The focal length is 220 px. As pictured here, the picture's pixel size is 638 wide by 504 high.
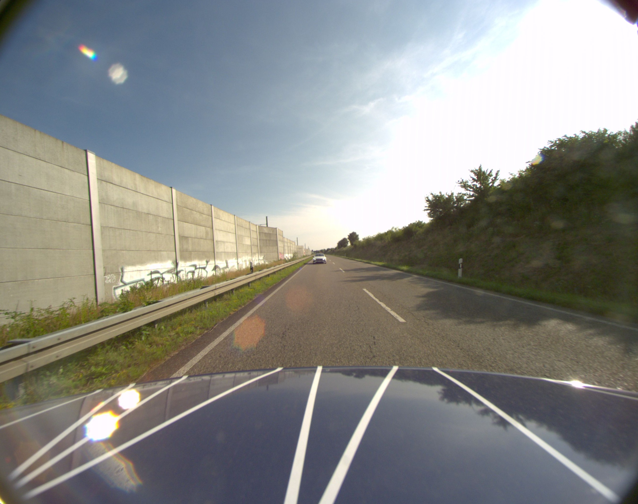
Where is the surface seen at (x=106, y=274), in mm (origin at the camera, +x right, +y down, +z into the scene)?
(-9157, 866, 9595)

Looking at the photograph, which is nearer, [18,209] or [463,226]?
[18,209]

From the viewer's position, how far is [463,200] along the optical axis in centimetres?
2035

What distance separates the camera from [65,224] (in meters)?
8.22

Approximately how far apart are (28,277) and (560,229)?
69.1ft

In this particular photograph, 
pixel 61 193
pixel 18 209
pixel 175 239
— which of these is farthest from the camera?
pixel 175 239

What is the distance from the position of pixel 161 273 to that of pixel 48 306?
527cm

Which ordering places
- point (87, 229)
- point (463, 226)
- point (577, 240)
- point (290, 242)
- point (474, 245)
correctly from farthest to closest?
1. point (290, 242)
2. point (463, 226)
3. point (474, 245)
4. point (577, 240)
5. point (87, 229)

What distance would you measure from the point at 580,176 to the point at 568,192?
124cm

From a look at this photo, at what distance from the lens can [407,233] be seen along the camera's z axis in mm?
31315

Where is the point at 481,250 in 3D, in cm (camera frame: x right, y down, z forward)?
(1050, -26, 1457)

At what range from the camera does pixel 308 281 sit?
518 inches

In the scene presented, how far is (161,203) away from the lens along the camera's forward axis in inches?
518

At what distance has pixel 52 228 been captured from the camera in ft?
25.6

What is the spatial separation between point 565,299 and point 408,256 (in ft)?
58.4

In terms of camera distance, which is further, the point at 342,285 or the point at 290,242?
the point at 290,242

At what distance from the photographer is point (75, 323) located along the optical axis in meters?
5.29

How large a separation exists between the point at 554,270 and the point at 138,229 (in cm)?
1893

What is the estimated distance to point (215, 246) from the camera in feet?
62.8

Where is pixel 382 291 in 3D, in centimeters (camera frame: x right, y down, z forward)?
(254, 150, 910)

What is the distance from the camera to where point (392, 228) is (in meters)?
36.6

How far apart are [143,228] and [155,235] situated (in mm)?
820

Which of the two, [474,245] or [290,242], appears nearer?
[474,245]
